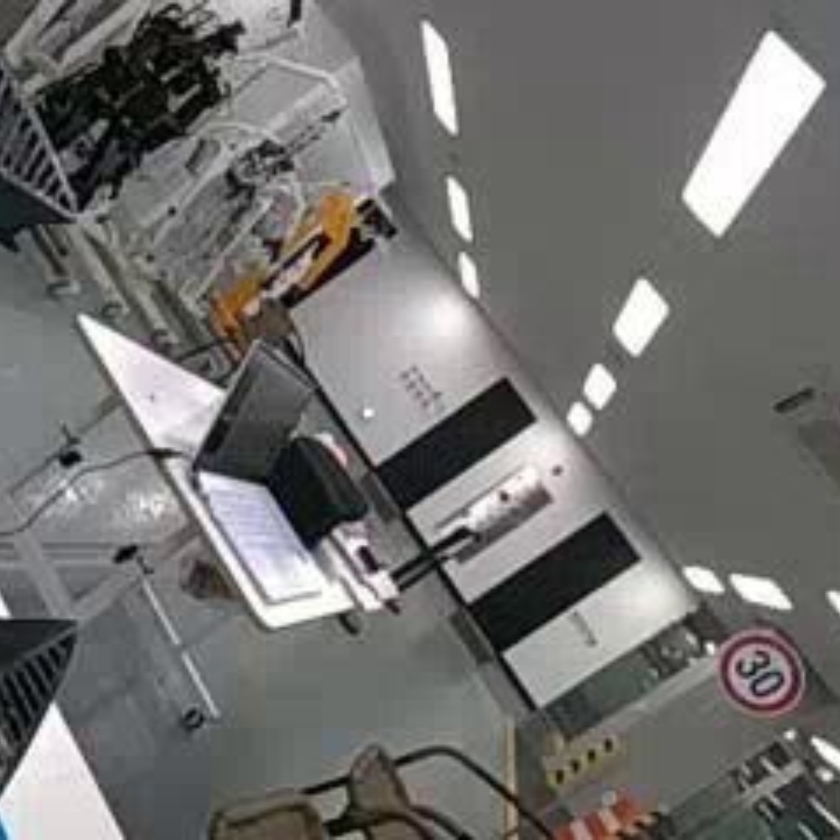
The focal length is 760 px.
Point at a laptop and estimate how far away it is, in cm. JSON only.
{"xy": [271, 393], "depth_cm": 133.6}
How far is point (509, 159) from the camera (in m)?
5.445
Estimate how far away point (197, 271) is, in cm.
564.8
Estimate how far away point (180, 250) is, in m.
5.523
